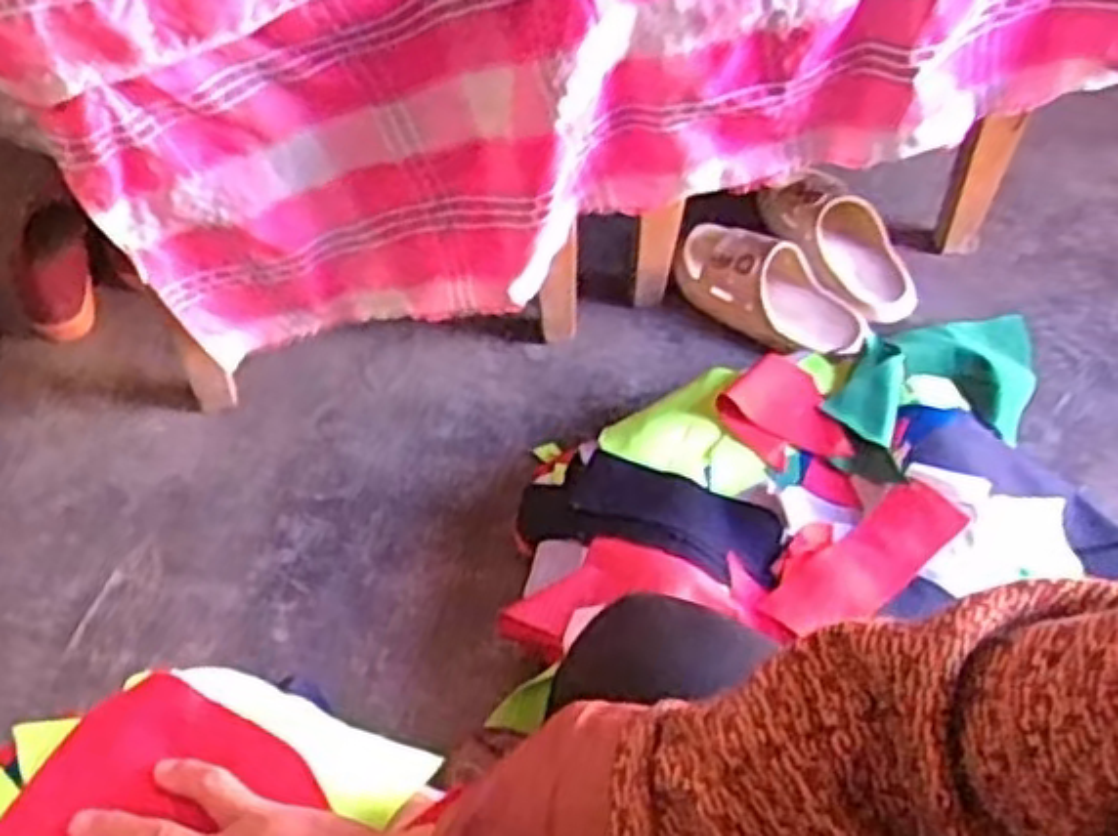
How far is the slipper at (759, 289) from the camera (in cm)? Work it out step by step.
Edges: (678, 248), (867, 337)
Actual span across the view ≈ 21.7 cm
Span in pixels = √((867 - 678)² + (337 - 248)²) = 209 px
Focal length ≈ 1180 px
Distance = focal length × actual span / span in pixels = 1180 × 21.7 / 209 = 122.5 cm
